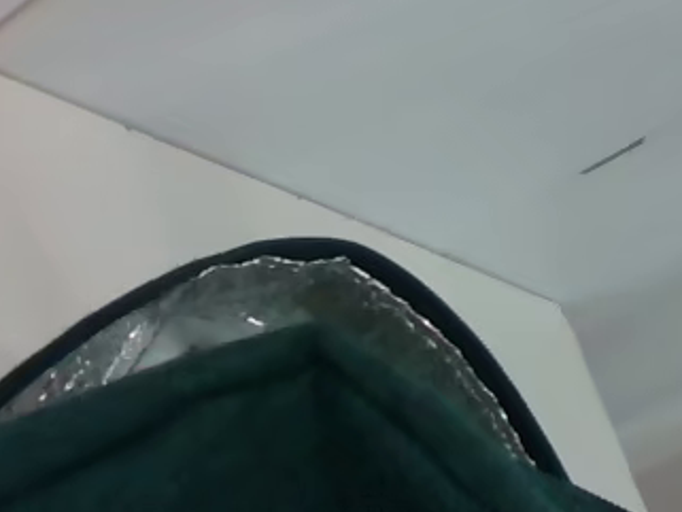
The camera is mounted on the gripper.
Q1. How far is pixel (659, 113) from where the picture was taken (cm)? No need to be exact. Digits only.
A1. 70

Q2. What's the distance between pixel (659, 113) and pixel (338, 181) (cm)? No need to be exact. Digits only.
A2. 18

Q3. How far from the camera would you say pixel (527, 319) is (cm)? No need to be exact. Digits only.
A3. 91

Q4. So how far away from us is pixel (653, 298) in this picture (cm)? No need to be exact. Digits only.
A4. 102

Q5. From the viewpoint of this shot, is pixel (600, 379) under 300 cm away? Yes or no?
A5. Yes.

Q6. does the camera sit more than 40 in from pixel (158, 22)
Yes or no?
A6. No.

